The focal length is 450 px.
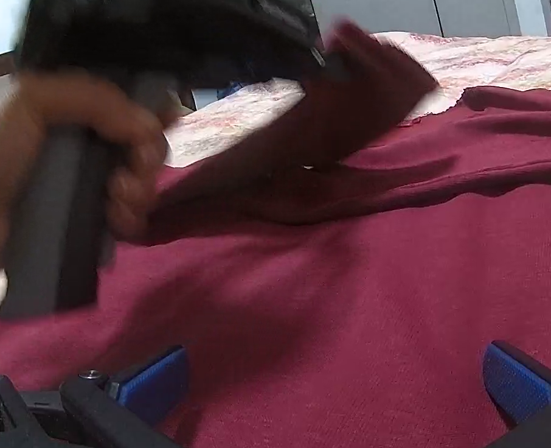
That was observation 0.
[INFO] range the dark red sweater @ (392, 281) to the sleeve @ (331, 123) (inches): 5.0
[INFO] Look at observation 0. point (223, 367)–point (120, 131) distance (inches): 4.2
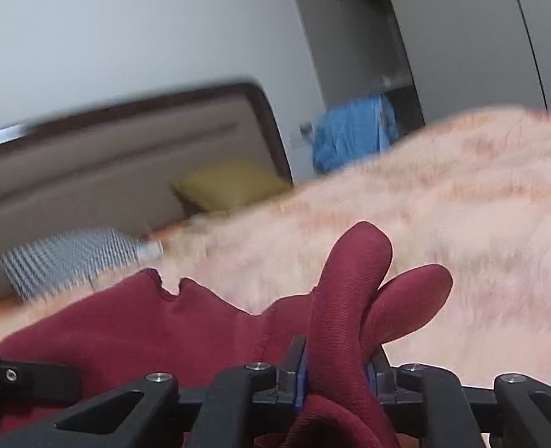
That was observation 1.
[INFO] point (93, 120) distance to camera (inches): 63.4
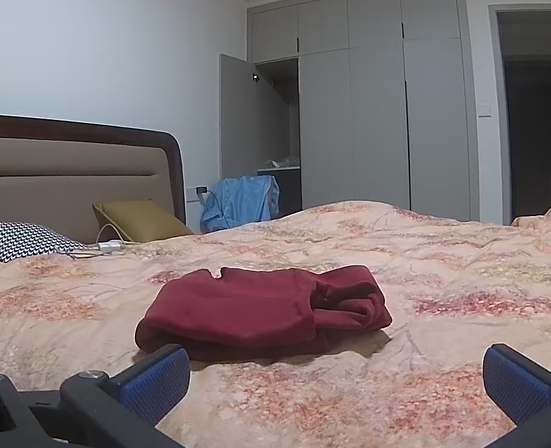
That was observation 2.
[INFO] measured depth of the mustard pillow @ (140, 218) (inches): 77.9
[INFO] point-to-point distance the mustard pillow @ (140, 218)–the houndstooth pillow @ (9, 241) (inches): 29.9
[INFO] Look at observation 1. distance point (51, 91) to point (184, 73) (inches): 27.5
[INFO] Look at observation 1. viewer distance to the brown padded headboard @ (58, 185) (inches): 57.9
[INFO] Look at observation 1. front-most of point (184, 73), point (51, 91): point (51, 91)
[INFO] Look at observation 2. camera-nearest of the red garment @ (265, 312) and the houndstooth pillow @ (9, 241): red garment
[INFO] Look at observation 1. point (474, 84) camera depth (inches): 97.6
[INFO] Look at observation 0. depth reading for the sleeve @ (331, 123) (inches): 10.9
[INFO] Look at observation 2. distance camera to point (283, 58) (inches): 134.8
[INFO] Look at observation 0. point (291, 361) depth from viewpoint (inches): 6.3
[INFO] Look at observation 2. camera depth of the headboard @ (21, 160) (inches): 64.0
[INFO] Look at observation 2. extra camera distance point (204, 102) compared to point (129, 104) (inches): 24.1
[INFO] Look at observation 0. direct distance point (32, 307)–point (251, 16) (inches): 6.0
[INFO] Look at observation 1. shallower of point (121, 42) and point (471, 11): point (121, 42)
